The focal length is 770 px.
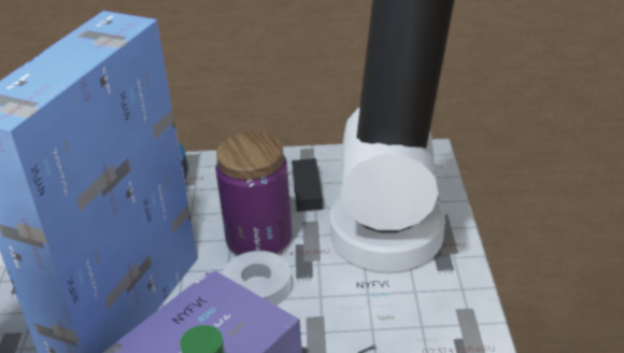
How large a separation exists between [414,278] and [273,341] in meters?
0.20

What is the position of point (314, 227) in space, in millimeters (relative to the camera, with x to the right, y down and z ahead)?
(3, 59, 895)

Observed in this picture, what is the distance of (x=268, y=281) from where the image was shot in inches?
31.42

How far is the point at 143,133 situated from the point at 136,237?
0.10m

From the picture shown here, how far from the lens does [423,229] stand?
830 millimetres

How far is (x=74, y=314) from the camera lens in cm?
66.5

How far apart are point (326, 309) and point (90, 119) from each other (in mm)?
309

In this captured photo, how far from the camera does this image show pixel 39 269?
63.8 cm

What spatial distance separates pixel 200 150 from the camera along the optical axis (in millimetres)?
2398

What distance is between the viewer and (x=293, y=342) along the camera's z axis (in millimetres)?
721

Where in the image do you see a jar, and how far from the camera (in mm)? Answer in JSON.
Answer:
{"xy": [254, 193], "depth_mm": 795}

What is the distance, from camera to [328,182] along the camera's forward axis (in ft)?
3.16

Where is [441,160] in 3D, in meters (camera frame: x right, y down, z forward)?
(0.167, -0.020, 0.992)

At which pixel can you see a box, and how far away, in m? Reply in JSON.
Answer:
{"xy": [84, 186], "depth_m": 0.641}

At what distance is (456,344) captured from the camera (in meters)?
0.74
